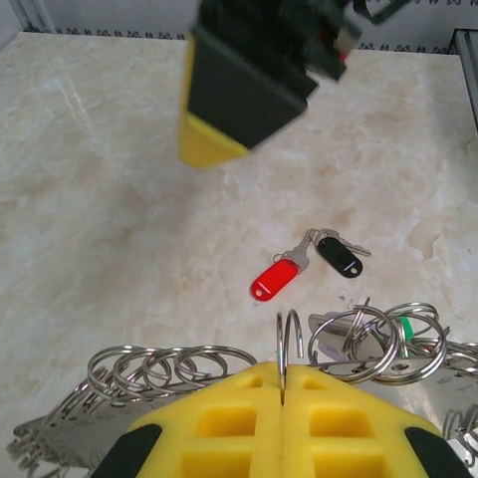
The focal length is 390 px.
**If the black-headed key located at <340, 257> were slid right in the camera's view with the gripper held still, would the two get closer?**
no

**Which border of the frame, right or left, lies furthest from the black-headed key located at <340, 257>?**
left

